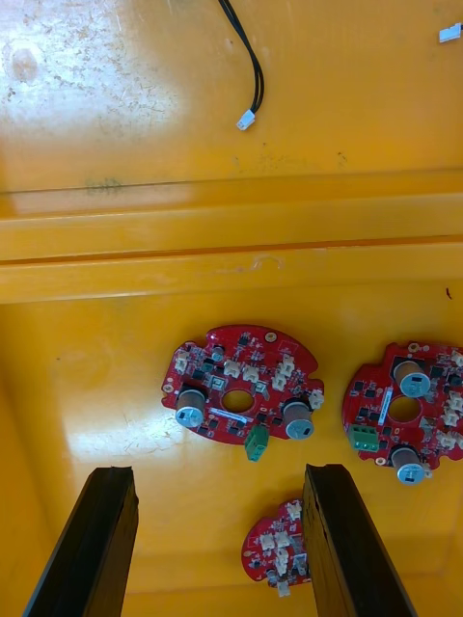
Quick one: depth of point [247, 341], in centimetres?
Approximately 21.1 centimetres.
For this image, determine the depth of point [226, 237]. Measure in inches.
Approximately 5.4 inches.
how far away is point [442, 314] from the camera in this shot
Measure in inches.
Approximately 8.8 inches.
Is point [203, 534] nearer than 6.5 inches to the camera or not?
No.
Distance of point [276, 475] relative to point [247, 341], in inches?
Approximately 4.5 inches.
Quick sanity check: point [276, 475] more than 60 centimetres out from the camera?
No.
